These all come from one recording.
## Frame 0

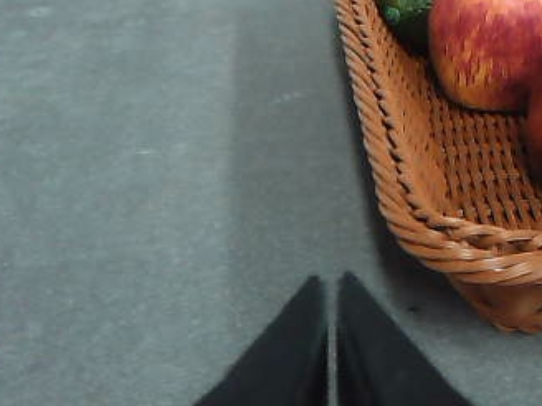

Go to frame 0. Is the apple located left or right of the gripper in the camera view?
right
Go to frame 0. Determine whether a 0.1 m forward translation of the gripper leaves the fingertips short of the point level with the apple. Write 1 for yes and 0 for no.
1
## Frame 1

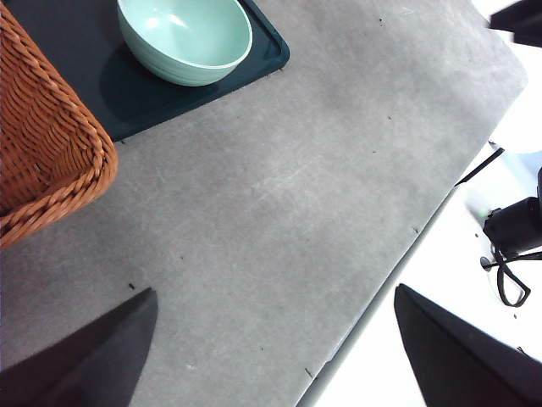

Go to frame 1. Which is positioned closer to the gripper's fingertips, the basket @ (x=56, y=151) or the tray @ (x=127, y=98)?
basket
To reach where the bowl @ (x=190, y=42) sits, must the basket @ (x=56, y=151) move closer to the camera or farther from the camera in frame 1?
farther
